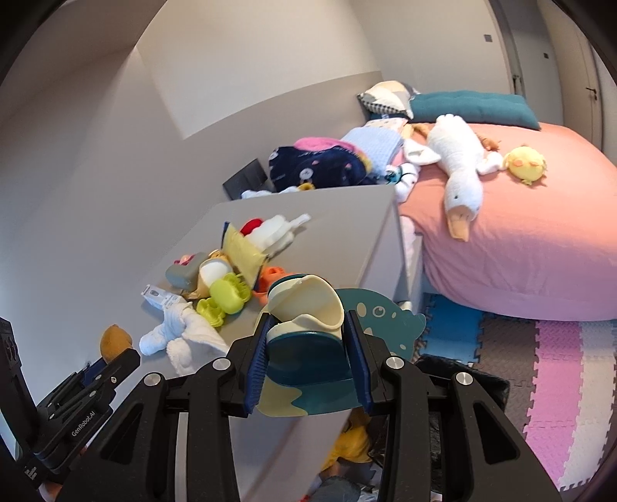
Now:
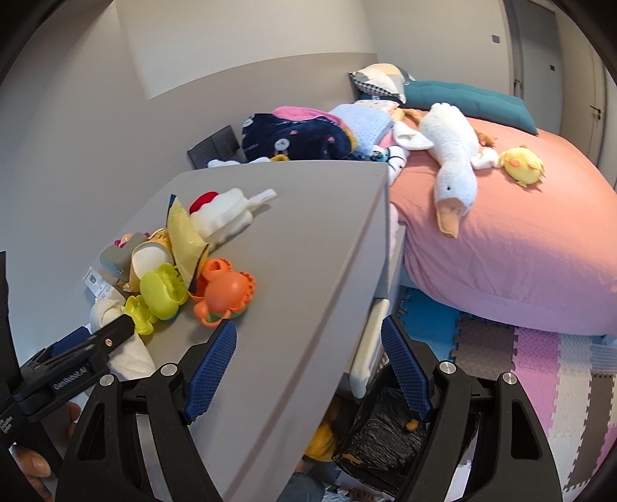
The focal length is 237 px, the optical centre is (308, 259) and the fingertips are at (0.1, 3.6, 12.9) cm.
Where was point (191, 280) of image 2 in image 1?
[255, 282]
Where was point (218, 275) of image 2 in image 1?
[276, 276]
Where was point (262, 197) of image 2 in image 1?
[300, 220]
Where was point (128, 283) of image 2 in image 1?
[195, 291]
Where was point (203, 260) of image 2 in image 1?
[263, 267]
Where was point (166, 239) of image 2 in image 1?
[224, 256]
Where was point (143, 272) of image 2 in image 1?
[211, 281]
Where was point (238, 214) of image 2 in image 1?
[283, 234]
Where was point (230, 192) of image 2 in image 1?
[274, 218]
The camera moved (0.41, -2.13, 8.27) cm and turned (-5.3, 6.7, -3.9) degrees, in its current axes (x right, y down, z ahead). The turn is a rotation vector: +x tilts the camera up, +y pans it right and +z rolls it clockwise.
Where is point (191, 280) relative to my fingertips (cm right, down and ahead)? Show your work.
Same point in image 1: (255, 282)
Lens distortion: too large to triangulate
Depth ≈ 18.4 cm
Right of the camera ≈ -10.0 cm
Down from the camera ≈ 1.8 cm
From the fingertips = (right, down, depth) - fingertips = (-10.0, 1.8, 18.4) - (0.1, 3.6, 12.9) = (-10.1, -1.8, 5.5) cm
Between the fingers? no
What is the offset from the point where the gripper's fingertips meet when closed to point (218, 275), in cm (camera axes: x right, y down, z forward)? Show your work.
Same point in image 1: (276, 276)
Lens distortion: too large to triangulate
Depth ≈ 18.0 cm
Right of the camera ≈ -7.2 cm
Down from the camera ≈ 1.3 cm
From the fingertips = (right, down, depth) - fingertips = (-7.2, 1.3, 18.0) - (0.1, 3.6, 12.9) = (-7.3, -2.3, 5.1) cm
Between the fingers? no
